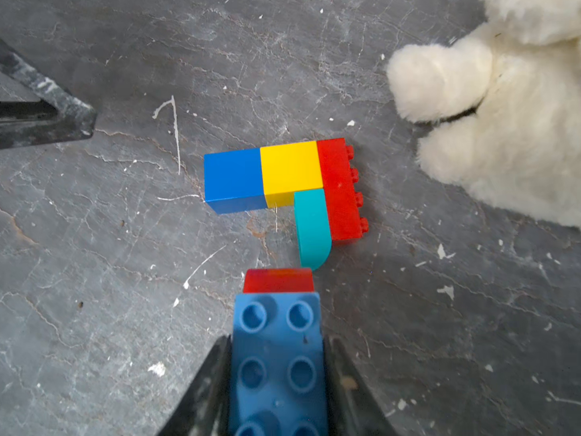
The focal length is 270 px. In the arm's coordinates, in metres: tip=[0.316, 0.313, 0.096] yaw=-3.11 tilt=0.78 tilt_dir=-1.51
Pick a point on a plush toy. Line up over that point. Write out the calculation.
Plush toy: pixel (534, 123)
Spot straight below the gripper: (283, 350)
Gap right in the picture ≈ 0.130 m
Gap up in the picture ≈ 0.098 m
Picture right, in the arm's axes = (cos(yaw), sin(yaw)) = (cos(-3.11), sin(-3.11)) = (-1.000, -0.032)
Picture up, in the arm's axes = (-sin(yaw), cos(yaw)) = (0.032, -1.000)
Move = gap right × picture right + gap up × picture up = 0.130 × (-1.000, -0.032) + 0.098 × (0.032, -1.000) = (-0.127, -0.102) m
Goal = tip + move = (0.316, 0.313) + (-0.127, -0.102) = (0.189, 0.211) m
Distance to move = √((-0.127)² + (-0.102)²) = 0.163 m
Lined up to begin with (within 0.02 m)? 0.163 ≥ 0.02, so no
